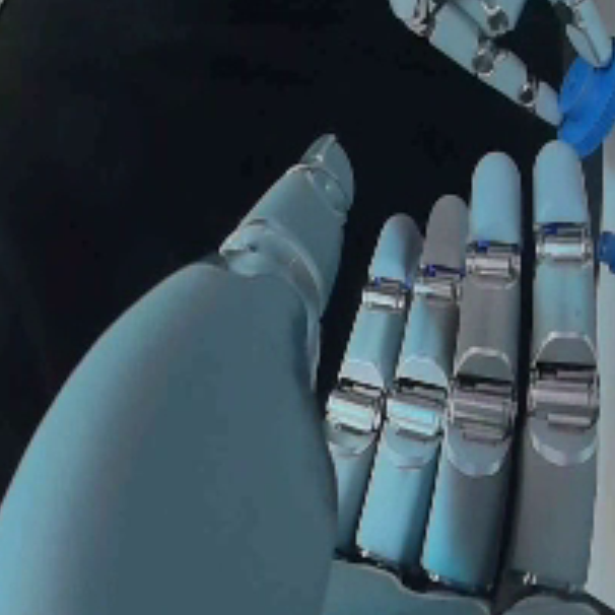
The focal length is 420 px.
which is nearer, the point at (150, 4) or the point at (284, 56)

the point at (284, 56)

What's farther from the viewpoint: the point at (41, 71) or the point at (610, 351)?

the point at (41, 71)

For this image, determine the depth of the point at (208, 242). Give it in m.

0.609 m

Find the depth of the point at (406, 141). Give it in m.

0.579 m

Depth to the point at (59, 4), please. Give it in m.

0.895 m

